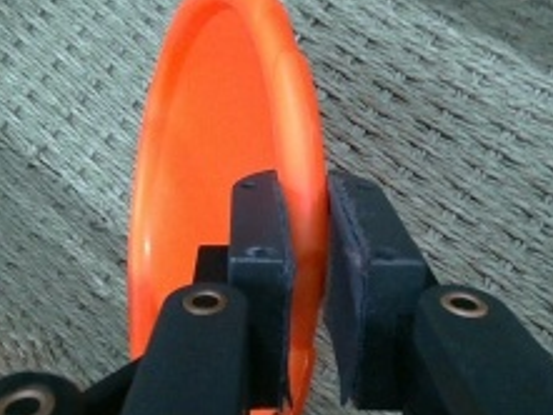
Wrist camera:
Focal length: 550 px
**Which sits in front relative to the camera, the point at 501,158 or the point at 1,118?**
point at 501,158

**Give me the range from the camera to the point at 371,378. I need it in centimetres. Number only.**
8.0

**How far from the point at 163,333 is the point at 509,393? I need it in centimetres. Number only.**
3.8

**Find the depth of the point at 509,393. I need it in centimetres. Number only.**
5.7

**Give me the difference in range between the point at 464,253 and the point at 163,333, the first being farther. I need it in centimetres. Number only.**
15.4

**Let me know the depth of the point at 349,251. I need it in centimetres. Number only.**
8.2

